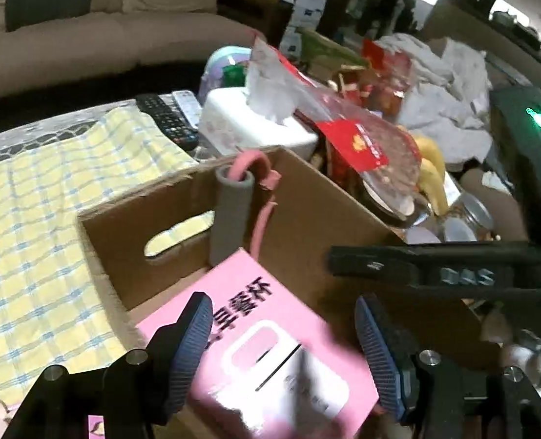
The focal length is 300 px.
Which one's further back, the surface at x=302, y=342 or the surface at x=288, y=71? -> The surface at x=288, y=71.
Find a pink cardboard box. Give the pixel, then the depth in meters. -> x=272, y=361, 0.17 m
